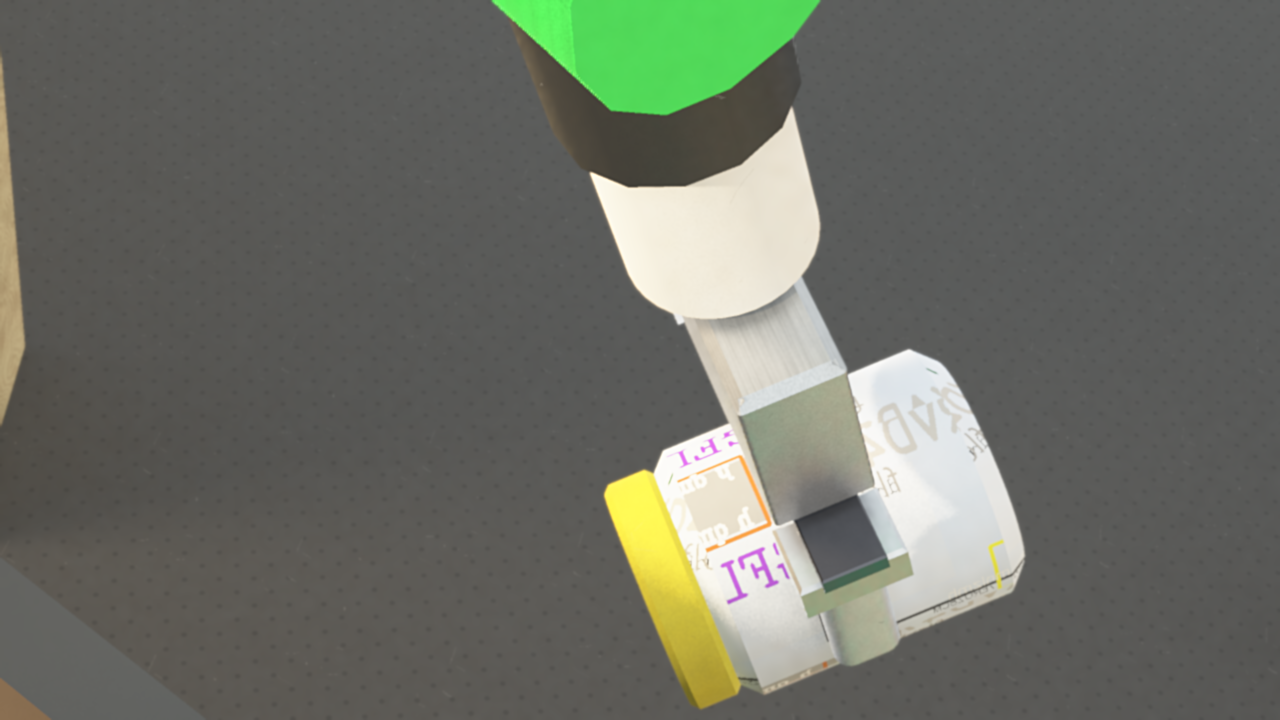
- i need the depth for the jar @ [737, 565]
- 57.3 cm
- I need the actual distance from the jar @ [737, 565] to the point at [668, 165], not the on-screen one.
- 17.0 cm
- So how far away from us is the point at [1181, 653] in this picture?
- 193.7 cm
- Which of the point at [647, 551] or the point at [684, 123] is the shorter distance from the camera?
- the point at [684, 123]
